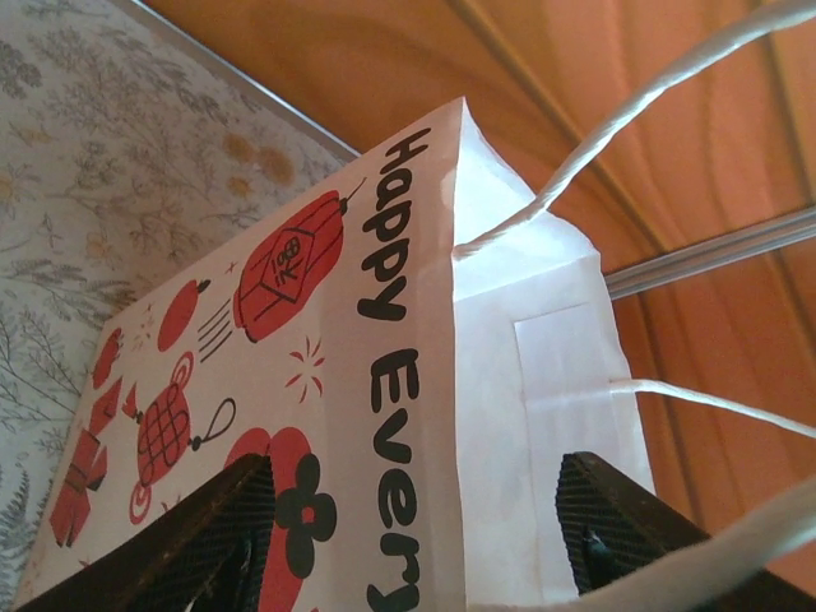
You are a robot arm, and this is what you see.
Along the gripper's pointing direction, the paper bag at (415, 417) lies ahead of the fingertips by 0.021 meters.
